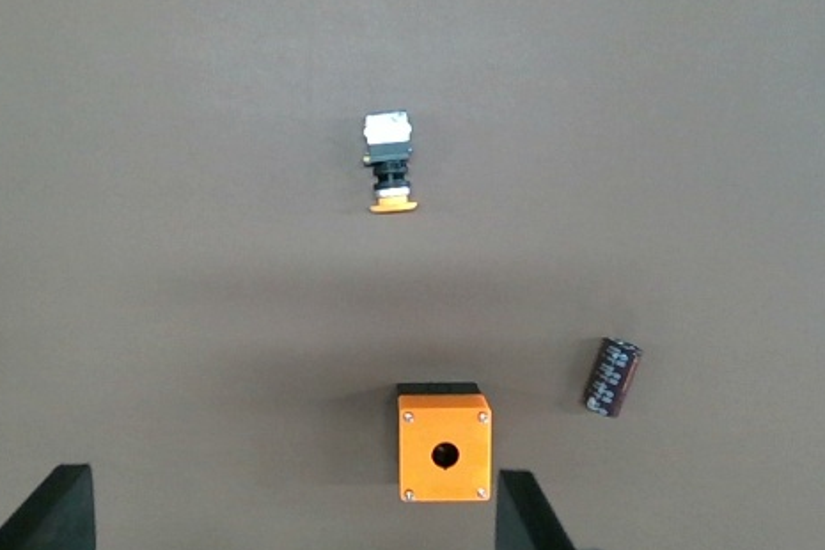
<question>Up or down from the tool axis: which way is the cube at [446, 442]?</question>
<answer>down</answer>
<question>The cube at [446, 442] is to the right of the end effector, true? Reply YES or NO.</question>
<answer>YES</answer>
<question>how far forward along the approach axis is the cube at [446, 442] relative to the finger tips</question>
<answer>about 0.363 meters</answer>
